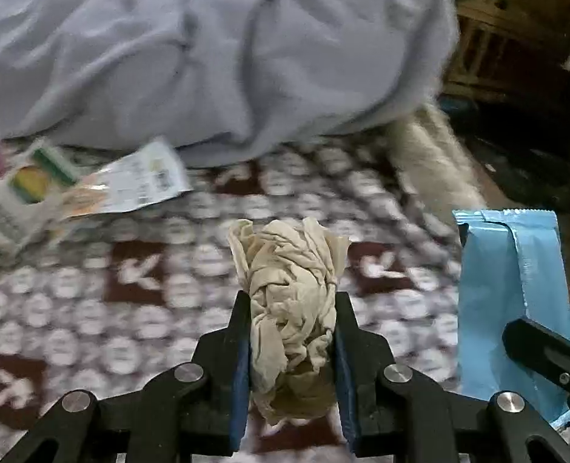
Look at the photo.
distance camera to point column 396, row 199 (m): 0.335
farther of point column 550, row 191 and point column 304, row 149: point column 550, row 191
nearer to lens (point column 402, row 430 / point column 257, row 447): point column 402, row 430
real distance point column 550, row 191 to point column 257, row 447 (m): 1.376
